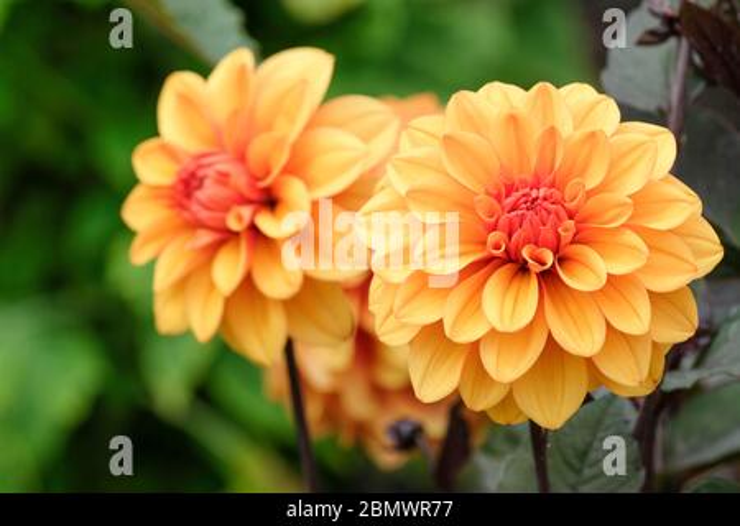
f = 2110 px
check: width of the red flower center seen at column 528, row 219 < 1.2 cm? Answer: No.
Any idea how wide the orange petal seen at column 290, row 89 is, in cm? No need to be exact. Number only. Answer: 2
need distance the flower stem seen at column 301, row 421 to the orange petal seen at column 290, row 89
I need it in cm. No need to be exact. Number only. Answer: 10
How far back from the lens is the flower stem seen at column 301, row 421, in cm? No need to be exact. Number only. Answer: 63
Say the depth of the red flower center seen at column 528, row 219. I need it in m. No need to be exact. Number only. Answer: 0.56
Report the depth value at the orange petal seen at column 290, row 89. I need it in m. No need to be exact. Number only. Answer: 0.63
